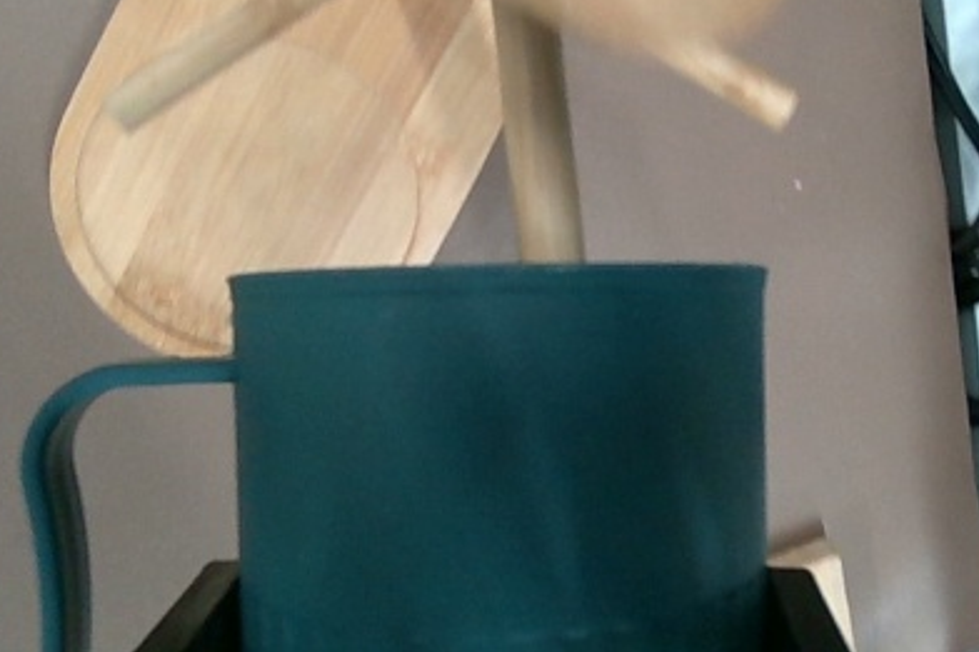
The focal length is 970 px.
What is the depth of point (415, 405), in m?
0.108
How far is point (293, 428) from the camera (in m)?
0.116
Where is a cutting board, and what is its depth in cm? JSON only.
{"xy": [330, 153], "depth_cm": 35.1}
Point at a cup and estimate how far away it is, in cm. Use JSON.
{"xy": [503, 480], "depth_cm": 10.8}
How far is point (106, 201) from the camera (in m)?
0.339
